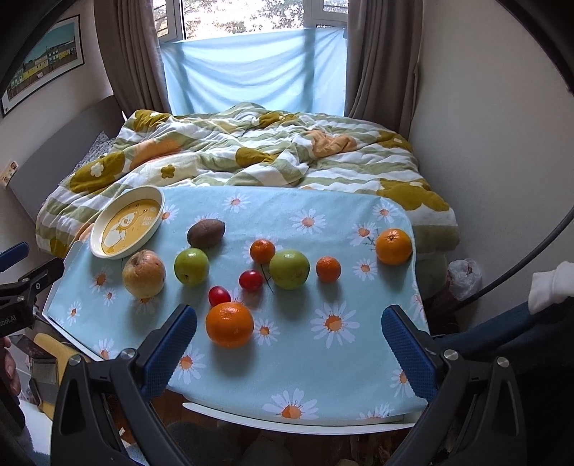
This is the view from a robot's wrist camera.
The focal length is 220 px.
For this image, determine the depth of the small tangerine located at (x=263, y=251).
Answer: 30.9 centimeters
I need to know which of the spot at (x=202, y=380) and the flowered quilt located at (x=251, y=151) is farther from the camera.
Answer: The flowered quilt located at (x=251, y=151)
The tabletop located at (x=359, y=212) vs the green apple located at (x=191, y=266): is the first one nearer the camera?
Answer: No
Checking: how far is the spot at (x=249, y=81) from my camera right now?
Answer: 120.7 centimeters
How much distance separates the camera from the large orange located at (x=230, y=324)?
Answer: 22.9 centimeters
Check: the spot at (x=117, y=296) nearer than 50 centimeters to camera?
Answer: Yes
